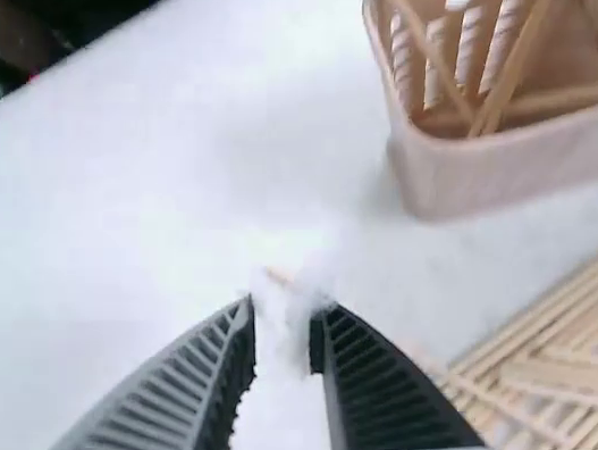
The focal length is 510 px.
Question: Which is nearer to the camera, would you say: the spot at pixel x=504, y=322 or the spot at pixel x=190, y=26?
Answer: I'd say the spot at pixel x=504, y=322.

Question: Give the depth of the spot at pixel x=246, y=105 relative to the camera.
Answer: Estimated at 33.4 cm.

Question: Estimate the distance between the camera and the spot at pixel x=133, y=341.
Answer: The camera is 32.7 cm from the spot at pixel x=133, y=341.

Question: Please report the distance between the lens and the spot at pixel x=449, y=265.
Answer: Maybe 29.5 cm.

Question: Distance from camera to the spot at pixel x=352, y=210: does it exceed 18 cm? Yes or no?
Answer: Yes

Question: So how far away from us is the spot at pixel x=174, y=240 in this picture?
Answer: It's roughly 33.0 cm from the lens.

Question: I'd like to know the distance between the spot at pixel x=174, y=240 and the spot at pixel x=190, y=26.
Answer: ~15.0 cm

